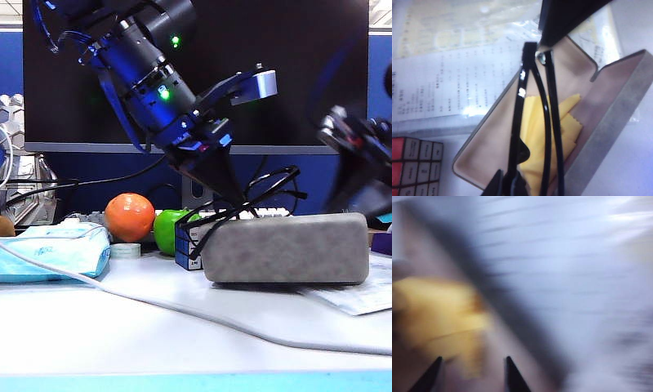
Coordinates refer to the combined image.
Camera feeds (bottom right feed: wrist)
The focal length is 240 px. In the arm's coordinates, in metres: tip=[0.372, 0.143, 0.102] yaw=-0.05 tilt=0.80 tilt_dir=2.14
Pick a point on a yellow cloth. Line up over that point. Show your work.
Yellow cloth: at (441, 318)
Where the gripper would land: (536, 331)
Gap right in the picture ≈ -0.062 m
Gap up in the picture ≈ 0.005 m
Picture right, in the arm's axes = (cos(yaw), sin(yaw)) = (cos(-0.05), sin(-0.05)) = (0.999, -0.050)
Picture up, in the arm's axes = (-sin(yaw), cos(yaw)) = (0.050, 0.999)
Move = gap right · picture right + gap up · picture up = -0.062 · (0.999, -0.050) + 0.005 · (0.050, 0.999) = (-0.062, 0.008) m
Target = tip + move = (0.372, 0.143) + (-0.062, 0.008) = (0.310, 0.151) m
Length of the move = √((-0.062)² + 0.008²) = 0.063 m
Lined up before the move (within 0.02 m)? 0.063 ≥ 0.02, so no
